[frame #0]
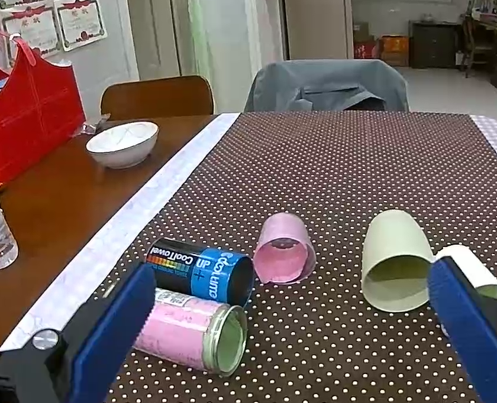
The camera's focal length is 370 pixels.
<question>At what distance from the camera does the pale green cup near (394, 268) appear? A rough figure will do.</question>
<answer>Its depth is about 15 inches.</answer>
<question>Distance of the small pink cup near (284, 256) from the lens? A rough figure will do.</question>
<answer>It's 16 inches away.</answer>
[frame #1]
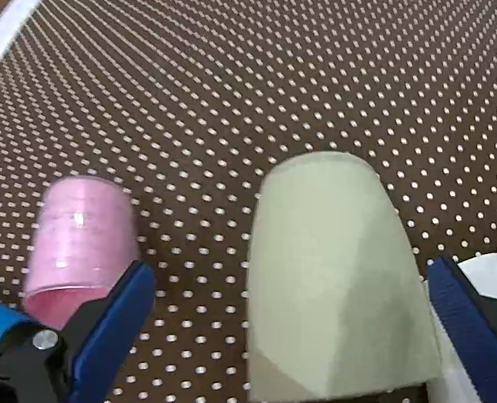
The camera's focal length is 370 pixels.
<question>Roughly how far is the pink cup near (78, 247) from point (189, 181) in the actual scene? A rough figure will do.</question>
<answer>Best guess: 4 inches.</answer>
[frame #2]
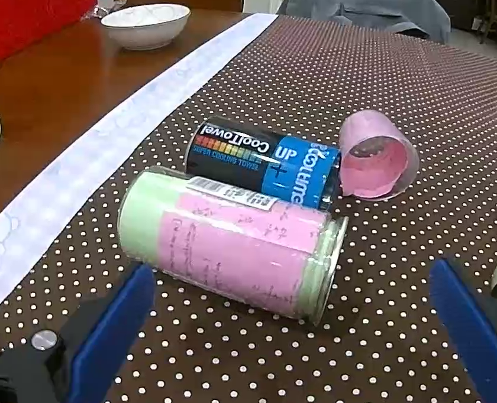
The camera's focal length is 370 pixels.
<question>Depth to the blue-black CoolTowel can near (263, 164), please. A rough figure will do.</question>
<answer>Roughly 10 inches from the viewpoint.</answer>
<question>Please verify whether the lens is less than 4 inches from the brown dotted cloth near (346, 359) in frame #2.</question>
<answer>no</answer>
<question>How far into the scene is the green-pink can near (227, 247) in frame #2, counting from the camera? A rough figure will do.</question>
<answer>I'd estimate 8 inches.</answer>
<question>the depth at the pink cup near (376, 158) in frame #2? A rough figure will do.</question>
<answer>Roughly 12 inches from the viewpoint.</answer>
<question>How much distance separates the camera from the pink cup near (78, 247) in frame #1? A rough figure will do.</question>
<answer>It's roughly 6 inches from the lens.</answer>
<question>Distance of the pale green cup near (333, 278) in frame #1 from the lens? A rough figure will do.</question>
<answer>5 inches, roughly.</answer>
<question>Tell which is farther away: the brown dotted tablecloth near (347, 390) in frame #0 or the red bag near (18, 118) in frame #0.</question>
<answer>The more distant is the red bag.</answer>
